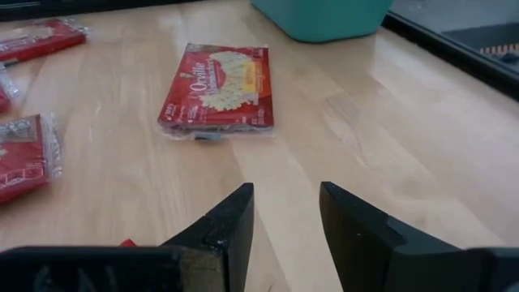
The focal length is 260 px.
### After spinning the image a half circle, would the red packet at pixel column 29, row 41 lie right or left of centre?
right

### Would the red packet at pixel column 29, row 41 survive a crop that discards the right half of the image?
yes

